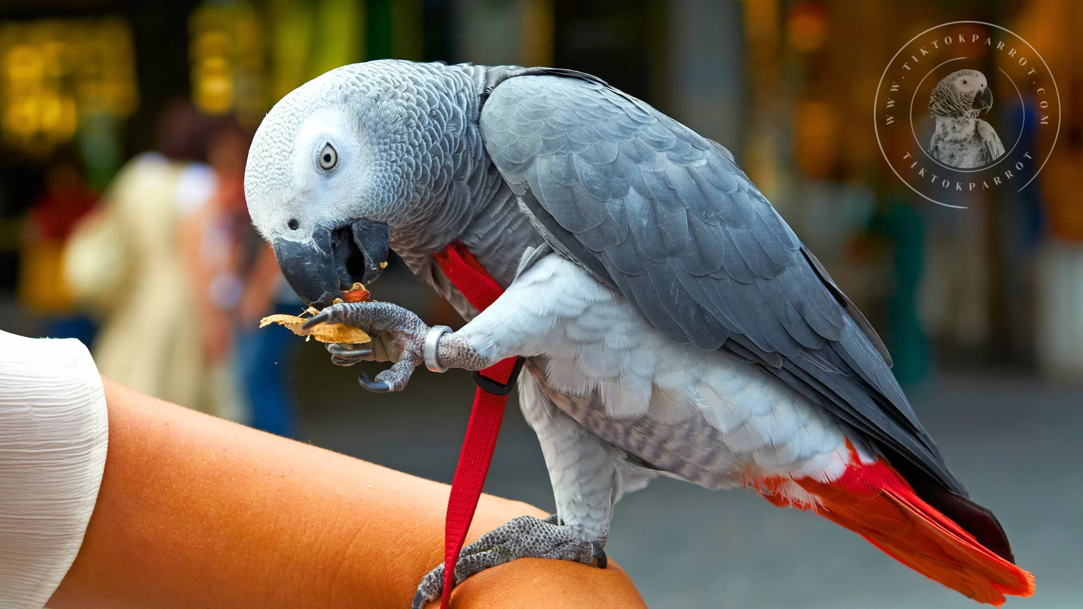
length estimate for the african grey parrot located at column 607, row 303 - 30.6 cm
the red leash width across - 1.0 cm
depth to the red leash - 44.6 cm
